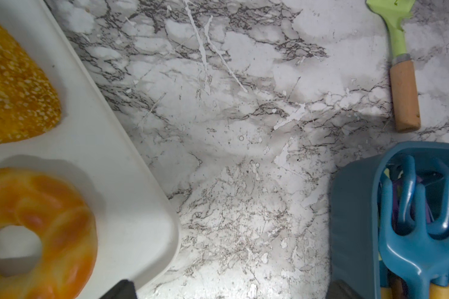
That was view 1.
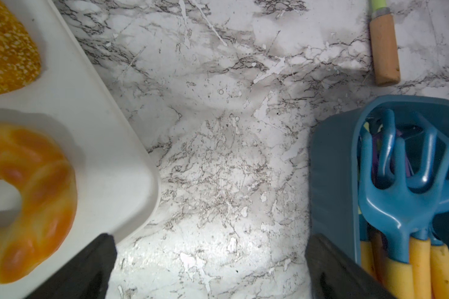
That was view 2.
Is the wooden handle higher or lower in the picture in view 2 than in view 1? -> Higher
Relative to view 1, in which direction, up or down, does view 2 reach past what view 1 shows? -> Down
